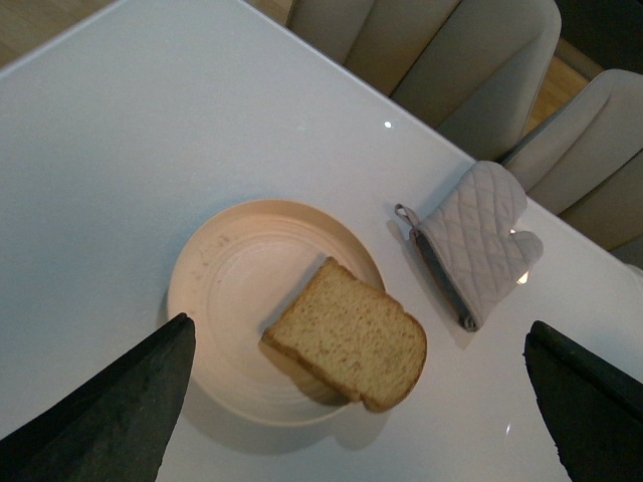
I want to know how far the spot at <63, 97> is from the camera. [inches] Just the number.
16.8
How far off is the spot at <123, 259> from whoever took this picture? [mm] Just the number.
373
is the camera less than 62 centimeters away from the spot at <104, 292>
Yep
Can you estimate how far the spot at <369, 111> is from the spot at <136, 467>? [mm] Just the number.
595
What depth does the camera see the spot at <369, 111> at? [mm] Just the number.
607
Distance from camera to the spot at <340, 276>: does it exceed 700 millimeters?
Nope
